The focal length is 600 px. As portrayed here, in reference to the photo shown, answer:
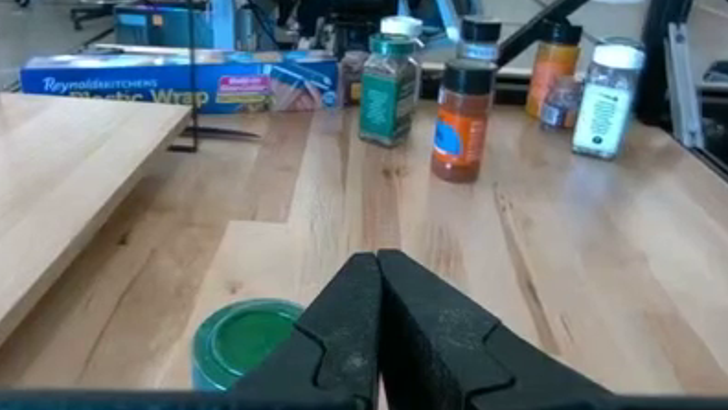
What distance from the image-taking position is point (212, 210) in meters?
0.47

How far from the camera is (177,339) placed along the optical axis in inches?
13.41

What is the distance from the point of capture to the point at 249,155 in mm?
560

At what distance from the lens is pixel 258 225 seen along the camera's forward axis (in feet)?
1.49

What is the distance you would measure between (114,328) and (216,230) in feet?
0.39

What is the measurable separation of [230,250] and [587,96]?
380 mm

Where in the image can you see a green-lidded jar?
(243, 342)

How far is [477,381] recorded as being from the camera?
0.205 ft

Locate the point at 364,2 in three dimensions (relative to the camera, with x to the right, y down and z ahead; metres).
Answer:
(0.000, -0.237, 0.687)

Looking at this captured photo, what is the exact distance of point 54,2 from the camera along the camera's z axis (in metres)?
3.78

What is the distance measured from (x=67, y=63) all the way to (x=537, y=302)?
0.52 metres

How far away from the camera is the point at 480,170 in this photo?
56.3cm

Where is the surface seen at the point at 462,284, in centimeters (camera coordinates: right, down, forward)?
(6.5, 5.2, 40.7)

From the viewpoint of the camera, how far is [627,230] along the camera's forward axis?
48.3 centimetres

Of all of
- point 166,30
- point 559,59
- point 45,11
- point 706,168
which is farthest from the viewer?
point 45,11

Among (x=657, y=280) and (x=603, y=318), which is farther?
(x=657, y=280)

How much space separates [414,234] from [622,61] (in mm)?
278

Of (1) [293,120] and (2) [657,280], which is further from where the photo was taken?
(1) [293,120]
